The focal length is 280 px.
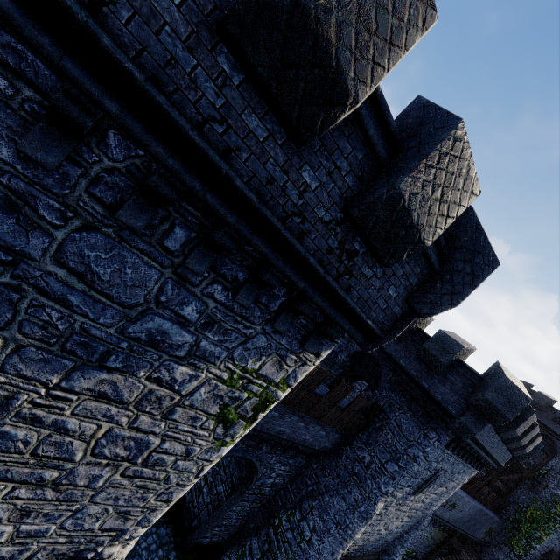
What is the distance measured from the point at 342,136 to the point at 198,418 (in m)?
5.68

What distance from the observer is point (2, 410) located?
403cm

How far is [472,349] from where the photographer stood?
44.3 feet

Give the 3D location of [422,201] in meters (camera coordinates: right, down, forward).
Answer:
(2.00, -1.10, 3.94)

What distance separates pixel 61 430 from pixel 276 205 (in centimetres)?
500

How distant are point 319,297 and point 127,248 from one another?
3.04 meters

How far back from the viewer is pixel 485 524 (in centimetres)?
2598

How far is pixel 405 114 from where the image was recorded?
440cm

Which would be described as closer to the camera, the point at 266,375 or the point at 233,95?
the point at 233,95

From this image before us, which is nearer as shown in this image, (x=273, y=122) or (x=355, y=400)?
(x=273, y=122)

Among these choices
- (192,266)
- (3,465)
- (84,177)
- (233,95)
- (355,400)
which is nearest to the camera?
(233,95)

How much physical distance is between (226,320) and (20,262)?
2771 mm

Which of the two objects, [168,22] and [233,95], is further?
[233,95]

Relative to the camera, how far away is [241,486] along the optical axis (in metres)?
14.1

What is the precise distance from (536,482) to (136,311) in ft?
137

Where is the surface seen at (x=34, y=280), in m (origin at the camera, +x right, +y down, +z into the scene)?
(-3.01, 0.01, 3.43)

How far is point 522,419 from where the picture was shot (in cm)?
1249

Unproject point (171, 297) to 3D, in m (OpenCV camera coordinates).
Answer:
(-1.65, 0.26, 4.23)

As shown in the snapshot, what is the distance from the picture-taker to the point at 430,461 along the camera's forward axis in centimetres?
1316

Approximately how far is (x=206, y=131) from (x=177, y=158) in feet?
1.46

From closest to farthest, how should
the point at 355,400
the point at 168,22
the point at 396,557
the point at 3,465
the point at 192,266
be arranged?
the point at 168,22, the point at 192,266, the point at 3,465, the point at 355,400, the point at 396,557

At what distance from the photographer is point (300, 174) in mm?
3613

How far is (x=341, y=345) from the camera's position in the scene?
18219 millimetres
